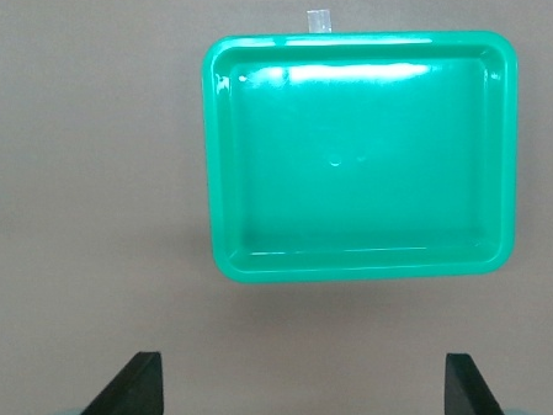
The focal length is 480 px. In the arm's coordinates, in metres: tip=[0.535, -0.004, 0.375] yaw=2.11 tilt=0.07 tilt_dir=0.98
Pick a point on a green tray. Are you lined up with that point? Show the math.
Green tray: pixel (362, 150)
Spot straight below the gripper: (315, 188)
Gap right in the picture ~ 0.053 m
Gap up in the picture ~ 0.040 m
Picture right, in the arm's axes = (cos(yaw), sin(yaw)) = (cos(2.11), sin(2.11)) = (-0.513, 0.858)
Picture up, in the arm's axes = (-sin(yaw), cos(yaw)) = (-0.858, -0.513)
Move = gap right * picture right + gap up * picture up = 0.053 * (-0.513, 0.858) + 0.040 * (-0.858, -0.513) = (-0.062, 0.025) m
Goal = tip + move = (0.535, -0.004) + (-0.062, 0.025) = (0.473, 0.021) m
Distance to move = sqrt((-0.062)**2 + 0.025**2) = 0.067 m
Lined up (within 0.02 m)? 0.067 >= 0.02, so no
